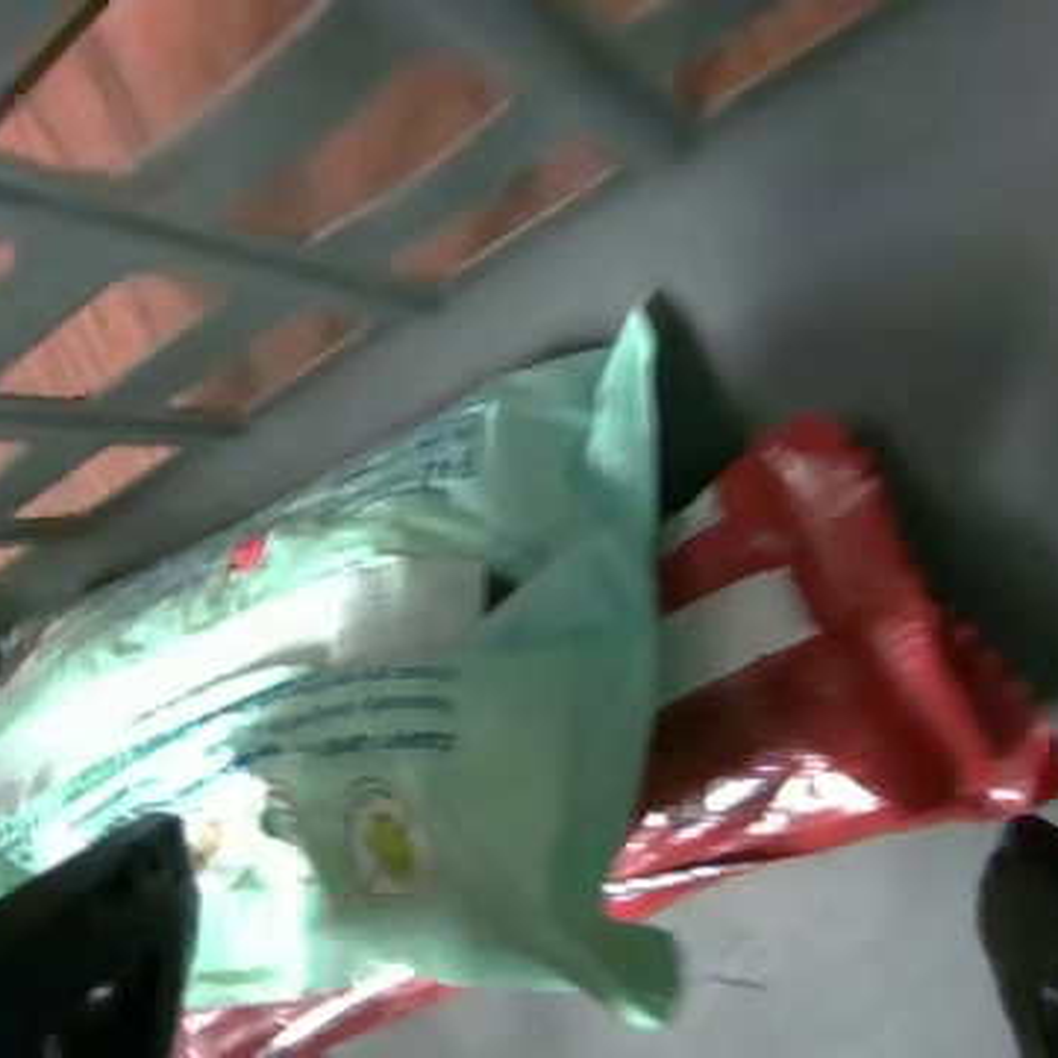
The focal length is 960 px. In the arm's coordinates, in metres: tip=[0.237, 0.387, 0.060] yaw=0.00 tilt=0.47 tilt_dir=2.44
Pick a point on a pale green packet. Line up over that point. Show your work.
Pale green packet: pixel (318, 794)
Where the gripper would land: (575, 869)
Gap right in the image ~ -0.021 m
Gap up in the image ~ 0.009 m
Image right, in the arm's axes = (cos(yaw), sin(yaw)) = (cos(0.00), sin(0.00)) = (1.000, 0.000)
Image up, in the arm's axes = (-sin(yaw), cos(yaw)) = (0.000, 1.000)
Move = gap right * image right + gap up * image up = -0.021 * (1.000, 0.000) + 0.009 * (0.000, 1.000) = (-0.021, 0.009) m
Goal = tip + move = (0.237, 0.387) + (-0.021, 0.009) = (0.216, 0.396) m
Distance to move = sqrt((-0.021)**2 + 0.009**2) = 0.023 m
Lined up before the move (within 0.02 m)? 0.023 >= 0.02, so no
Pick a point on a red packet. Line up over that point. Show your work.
Red packet: pixel (844, 677)
Where the gripper would land: (575, 869)
Gap right in the image ~ 0.023 m
Gap up in the image ~ 0.018 m
Image right, in the arm's axes = (cos(yaw), sin(yaw)) = (cos(0.00), sin(0.00)) = (1.000, 0.000)
Image up, in the arm's axes = (-sin(yaw), cos(yaw)) = (0.000, 1.000)
Move = gap right * image right + gap up * image up = 0.023 * (1.000, 0.000) + 0.018 * (0.000, 1.000) = (0.023, 0.018) m
Goal = tip + move = (0.237, 0.387) + (0.023, 0.018) = (0.260, 0.405) m
Distance to move = sqrt(0.023**2 + 0.018**2) = 0.029 m
Lined up before the move (within 0.02 m)? 0.029 >= 0.02, so no
